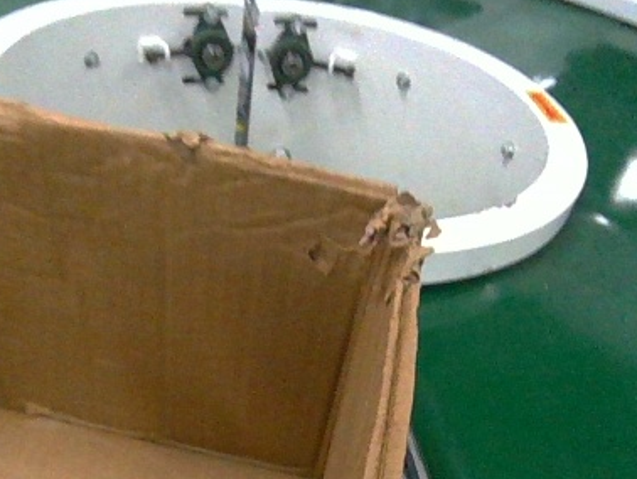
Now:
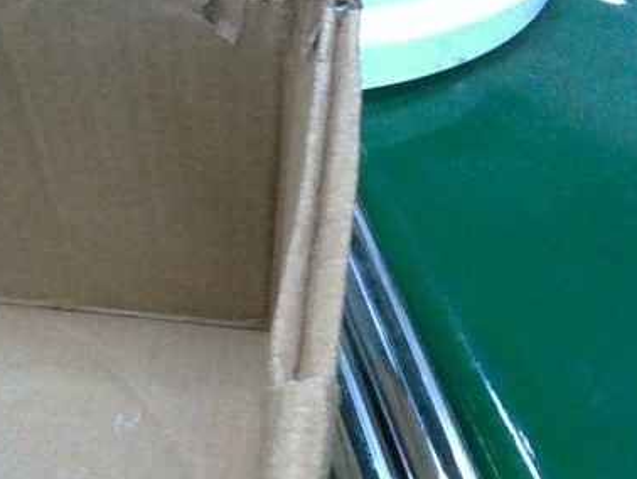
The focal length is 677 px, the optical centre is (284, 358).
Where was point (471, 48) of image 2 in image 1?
[497, 259]
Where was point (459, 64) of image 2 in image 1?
[486, 272]
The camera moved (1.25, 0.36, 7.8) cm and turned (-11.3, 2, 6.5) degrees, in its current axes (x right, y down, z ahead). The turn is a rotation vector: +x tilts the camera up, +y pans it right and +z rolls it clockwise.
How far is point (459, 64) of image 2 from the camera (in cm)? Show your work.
Same point in image 1: (486, 272)
Lens distortion: small
Without the rotation = (486, 272) rotated by (11.3, -2, -6.5) degrees = (451, 110)
Disparity in y = 110 - 64 = 46 px
Pixels from centre = 110 - 358 = -248 px
Depth = (focal length · move down - pixels from centre · move ahead) / disparity = (677 · 0.36 - (-248) · 7.8) / 46 = (243.72 - (-1934.4)) / 46 = 2178.12 / 46 = 47.4 cm
